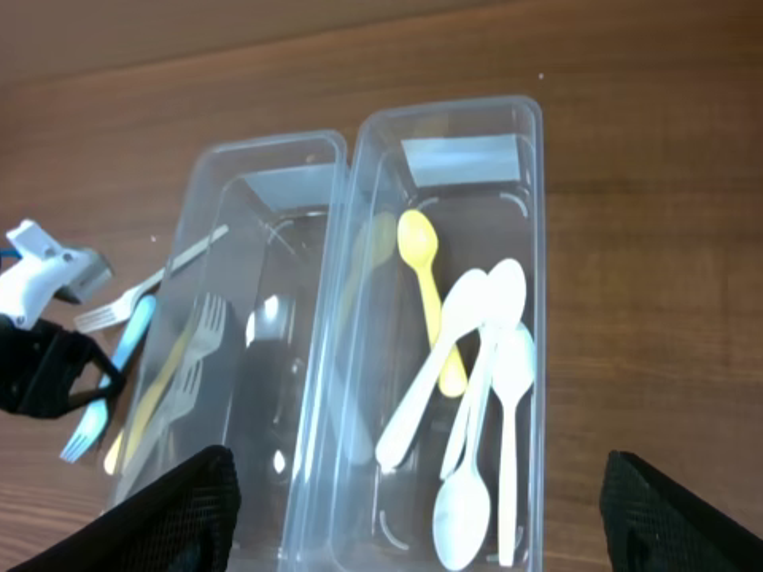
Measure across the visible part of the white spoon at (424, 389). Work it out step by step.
True span ≈ 16.2 cm
Edge pixels: (385, 470), (483, 272)
Span in pixels = √((483 − 385)² + (470 − 272)²) = 221 px
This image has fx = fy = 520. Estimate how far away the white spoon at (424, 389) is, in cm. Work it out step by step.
Depth = focal length × true span ÷ span in pixels = 520 × 16.2 ÷ 221 = 38.1 cm
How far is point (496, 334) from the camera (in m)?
0.380
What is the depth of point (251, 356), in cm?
44.5
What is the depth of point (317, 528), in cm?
31.7
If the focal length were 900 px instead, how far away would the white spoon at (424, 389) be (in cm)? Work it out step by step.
Depth = focal length × true span ÷ span in pixels = 900 × 16.2 ÷ 221 = 66.0 cm
